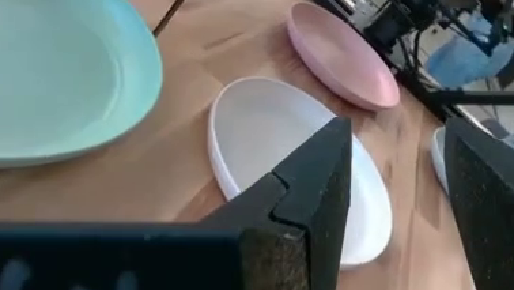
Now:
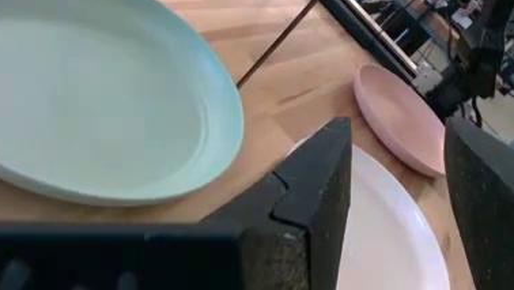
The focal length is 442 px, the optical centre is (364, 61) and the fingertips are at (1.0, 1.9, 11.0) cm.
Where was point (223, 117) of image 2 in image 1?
[140, 66]
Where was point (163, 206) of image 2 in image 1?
[78, 162]
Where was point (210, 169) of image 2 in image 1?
[127, 120]
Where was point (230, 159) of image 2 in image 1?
[148, 108]
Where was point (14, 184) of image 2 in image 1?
out of view
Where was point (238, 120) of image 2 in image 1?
[157, 68]
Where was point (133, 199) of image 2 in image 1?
[42, 157]
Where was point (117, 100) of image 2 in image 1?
[11, 55]
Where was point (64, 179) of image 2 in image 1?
out of view
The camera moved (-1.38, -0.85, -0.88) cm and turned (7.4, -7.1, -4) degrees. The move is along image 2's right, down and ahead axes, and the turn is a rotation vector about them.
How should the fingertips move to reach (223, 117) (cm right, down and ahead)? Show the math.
Same point in image 1: (140, 66)
Lens distortion: small, but the point shifts too little to triangulate reliably
Depth ≈ 33.1 cm
Right of the camera = (x - centre x) * depth / focal length = (223 - 364) * 33.1 / 442 = -10.6 cm
Down from the camera = (y - centre y) * depth / focal length = (117 - 61) * 33.1 / 442 = 4.2 cm
From the fingertips = (right, down, depth) - fingertips = (-10.6, 4.2, 33.1) - (1.0, 1.9, 11.0) = (-11.6, 2.3, 22.1) cm
If I closed now, would that point be between the fingertips? no
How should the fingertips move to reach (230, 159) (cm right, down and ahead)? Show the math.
Same point in image 1: (148, 108)
Lens distortion: small
Corrected for the turn = (148, 108) rotated by (-7.4, 7.1, 4) degrees = (204, 150)
Disparity in x = 204 - 230 = -26 px
Pixels from centre = 204 - 364 = -160 px
Depth = (focal length * move right - pixels from centre * move ahead) / disparity = (442 * (-1.38) - (-160) * (-0.88)) / (-26) = (-609.96 - 140.8) / (-26) = -750.76 / (-26) = 28.9 cm
Right of the camera = (x - centre x) * depth / focal length = (230 - 364) * 28.9 / 442 = -8.8 cm
Down from the camera = (y - centre y) * depth / focal length = (159 - 61) * 28.9 / 442 = 6.4 cm
From the fingertips = (right, down, depth) - fingertips = (-8.8, 6.4, 28.9) - (1.0, 1.9, 11.0) = (-9.8, 4.5, 17.9) cm
If I closed now, would that point be between the fingertips? no
